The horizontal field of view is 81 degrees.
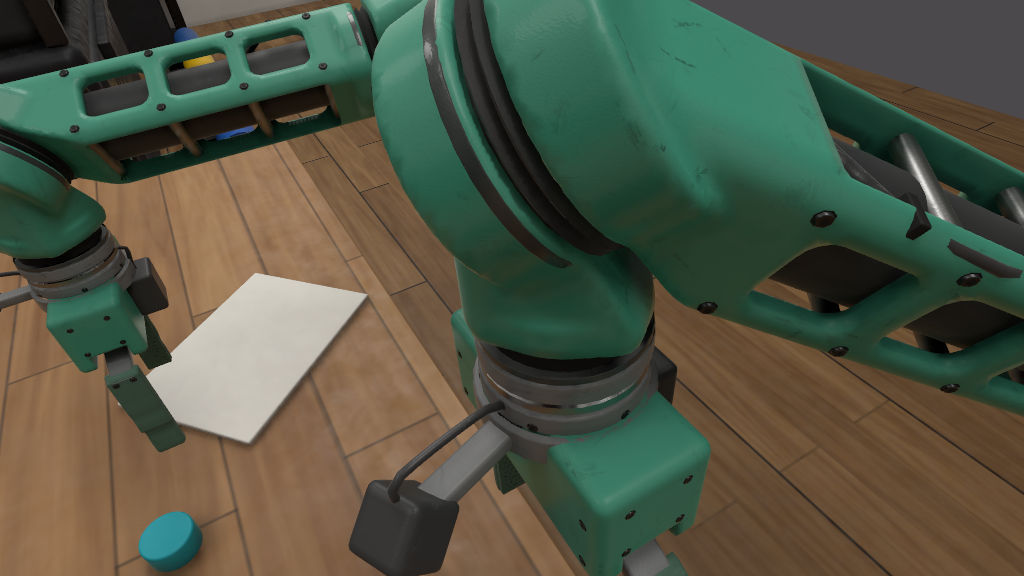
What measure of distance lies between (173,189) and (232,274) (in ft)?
1.24

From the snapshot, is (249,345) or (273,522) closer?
(273,522)

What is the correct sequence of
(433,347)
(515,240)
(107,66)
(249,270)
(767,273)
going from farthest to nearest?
1. (433,347)
2. (249,270)
3. (107,66)
4. (767,273)
5. (515,240)

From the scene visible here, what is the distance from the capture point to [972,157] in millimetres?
199

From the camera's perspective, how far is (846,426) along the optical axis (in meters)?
1.57

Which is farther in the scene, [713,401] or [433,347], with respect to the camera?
[433,347]

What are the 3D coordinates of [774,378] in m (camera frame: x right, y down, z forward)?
(0.743, 0.256, 1.707)

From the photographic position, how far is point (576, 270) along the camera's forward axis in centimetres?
15.9

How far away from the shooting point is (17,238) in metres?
0.41

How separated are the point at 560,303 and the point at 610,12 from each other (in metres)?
0.08

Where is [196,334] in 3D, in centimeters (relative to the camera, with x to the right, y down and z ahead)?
(-45.1, 6.6, 86.2)

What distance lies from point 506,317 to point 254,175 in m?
1.21

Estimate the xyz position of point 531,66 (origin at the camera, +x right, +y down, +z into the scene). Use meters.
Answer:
(0.004, -0.044, 0.121)

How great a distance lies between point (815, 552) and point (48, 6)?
2.42 m

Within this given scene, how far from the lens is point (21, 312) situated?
0.94 m

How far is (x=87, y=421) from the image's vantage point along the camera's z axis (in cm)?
76.1

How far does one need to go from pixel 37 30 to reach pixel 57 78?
1.79m

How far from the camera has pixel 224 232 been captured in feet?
3.55

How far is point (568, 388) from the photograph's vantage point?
0.618 ft

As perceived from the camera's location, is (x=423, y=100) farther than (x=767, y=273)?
No

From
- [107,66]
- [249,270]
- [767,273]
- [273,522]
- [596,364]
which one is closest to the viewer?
[767,273]

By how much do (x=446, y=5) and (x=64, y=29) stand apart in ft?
7.20

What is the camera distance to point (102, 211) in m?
0.45
